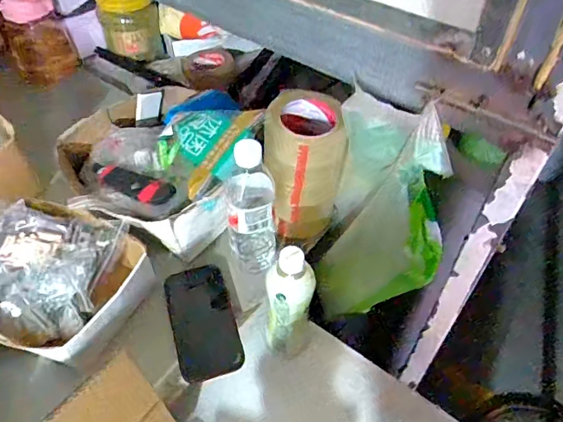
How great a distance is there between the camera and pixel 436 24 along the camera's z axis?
474 mm

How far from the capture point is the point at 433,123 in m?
0.523

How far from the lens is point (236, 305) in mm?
644

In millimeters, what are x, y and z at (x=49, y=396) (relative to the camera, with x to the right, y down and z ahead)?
(-296, 237, 593)

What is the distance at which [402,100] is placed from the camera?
53.9 centimetres

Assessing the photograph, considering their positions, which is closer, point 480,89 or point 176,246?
point 480,89

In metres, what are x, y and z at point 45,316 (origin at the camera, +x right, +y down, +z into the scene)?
(-0.306, 0.136, 0.602)

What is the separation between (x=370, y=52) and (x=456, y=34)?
10.2 centimetres

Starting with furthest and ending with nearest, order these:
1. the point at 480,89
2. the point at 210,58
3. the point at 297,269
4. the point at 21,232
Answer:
the point at 210,58 → the point at 21,232 → the point at 297,269 → the point at 480,89

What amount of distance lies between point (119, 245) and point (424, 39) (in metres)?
0.471

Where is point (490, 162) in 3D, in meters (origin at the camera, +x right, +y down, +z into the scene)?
(0.235, -0.054, 0.523)

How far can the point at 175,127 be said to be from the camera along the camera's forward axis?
64.3 centimetres

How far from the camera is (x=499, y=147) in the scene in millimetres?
504

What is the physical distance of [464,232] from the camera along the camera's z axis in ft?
2.020

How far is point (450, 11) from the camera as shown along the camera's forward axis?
460mm

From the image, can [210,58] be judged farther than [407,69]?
Yes

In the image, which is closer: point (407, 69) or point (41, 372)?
point (407, 69)

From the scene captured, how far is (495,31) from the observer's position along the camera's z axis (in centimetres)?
44.1

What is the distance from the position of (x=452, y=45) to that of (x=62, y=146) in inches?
23.61

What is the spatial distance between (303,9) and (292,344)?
0.459m

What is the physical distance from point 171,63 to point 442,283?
0.745 meters

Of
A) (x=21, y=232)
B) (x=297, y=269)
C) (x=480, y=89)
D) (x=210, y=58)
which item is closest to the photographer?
(x=480, y=89)

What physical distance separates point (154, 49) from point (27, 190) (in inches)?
19.16
